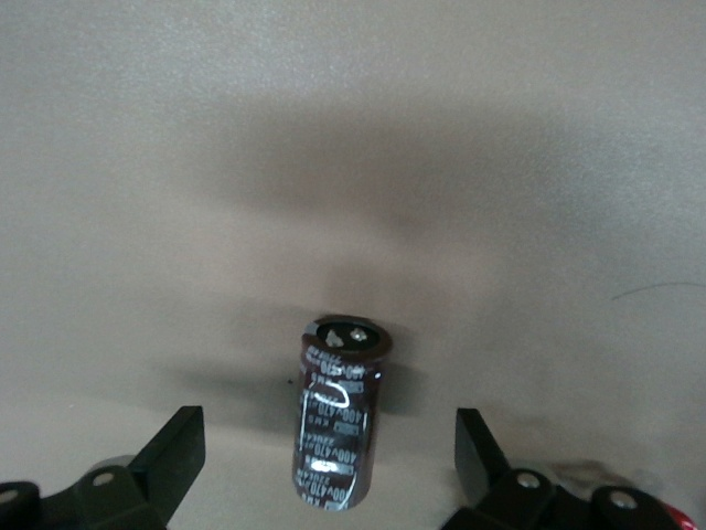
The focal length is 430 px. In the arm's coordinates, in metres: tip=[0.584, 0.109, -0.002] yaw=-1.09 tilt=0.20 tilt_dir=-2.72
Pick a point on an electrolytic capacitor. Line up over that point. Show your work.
Electrolytic capacitor: pixel (339, 412)
Spot straight below the gripper: (329, 431)
Error right in the picture: about 0.005 m
Error up in the picture: about 0.023 m
Picture right, in the arm's axes = (cos(yaw), sin(yaw)) = (cos(-1.09), sin(-1.09)) = (0.462, -0.887)
Picture up, in the arm's axes = (-sin(yaw), cos(yaw)) = (0.887, 0.462)
Move = error right * picture right + error up * picture up = 0.005 * (0.462, -0.887) + 0.023 * (0.887, 0.462) = (0.023, 0.006) m
Goal = tip + move = (0.584, 0.109) + (0.023, 0.006) = (0.607, 0.115) m
Distance to move = sqrt(0.023^2 + 0.006^2) = 0.024 m
Lined up to begin with (within 0.02 m)? 0.024 >= 0.02, so no
